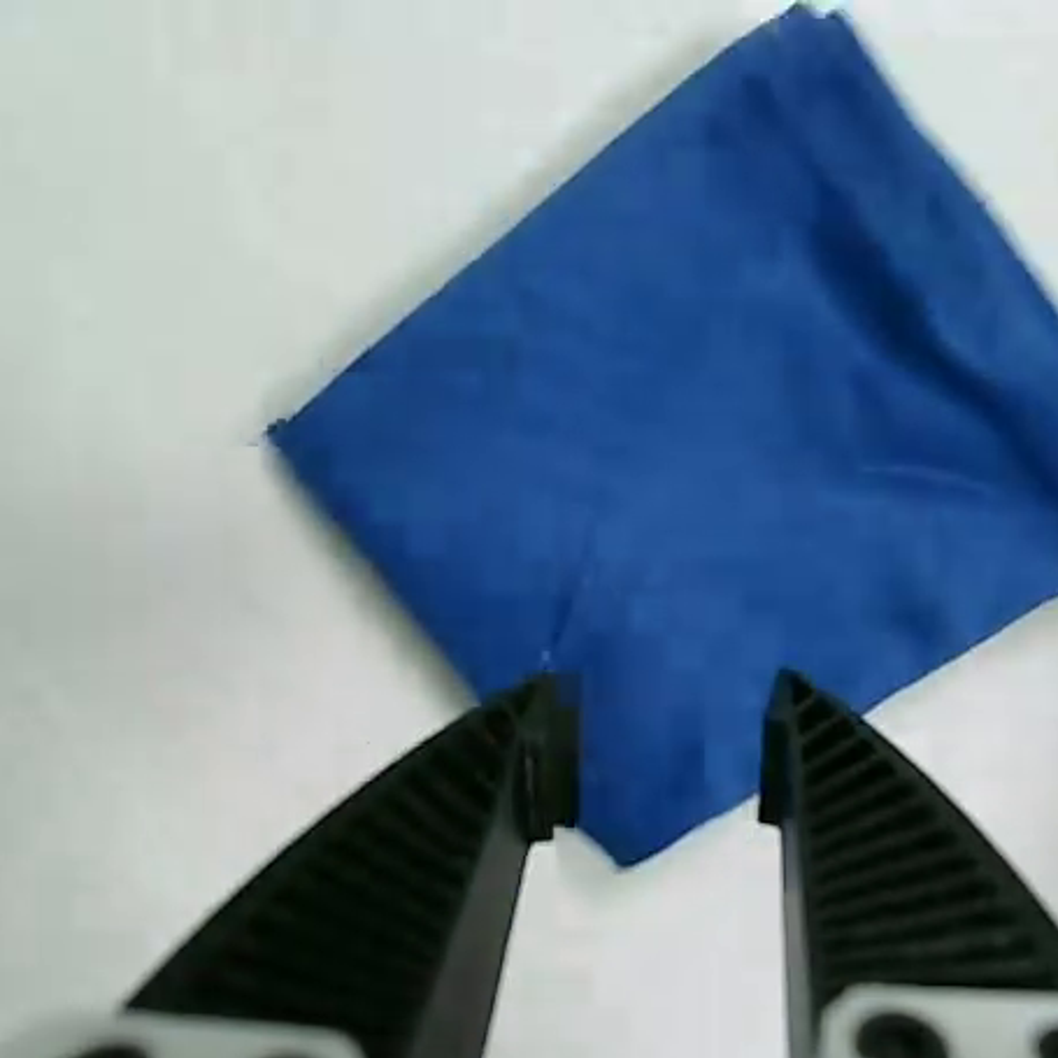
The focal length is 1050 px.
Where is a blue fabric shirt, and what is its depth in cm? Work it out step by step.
Location: (752, 417)
Endpoints: (455, 663), (1007, 245)
Size in pixels = √((1007 − 455)² + (663 − 245)²) = 692 px
Physical size ≈ 16.9 cm
Distance = focal length × physical size / size in pixels = 1050 × 16.9 / 692 = 25.6 cm
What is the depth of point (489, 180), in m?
0.267
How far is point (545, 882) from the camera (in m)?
0.282
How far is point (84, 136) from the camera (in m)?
0.270
